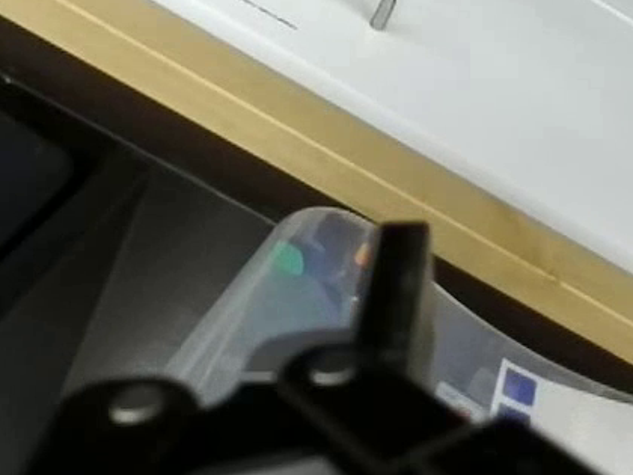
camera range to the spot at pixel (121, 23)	53 centimeters
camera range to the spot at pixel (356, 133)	54 centimeters
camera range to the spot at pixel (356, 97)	55 centimeters
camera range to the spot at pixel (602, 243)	55 centimeters
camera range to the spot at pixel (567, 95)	65 centimeters
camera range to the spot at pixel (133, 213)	52 centimeters
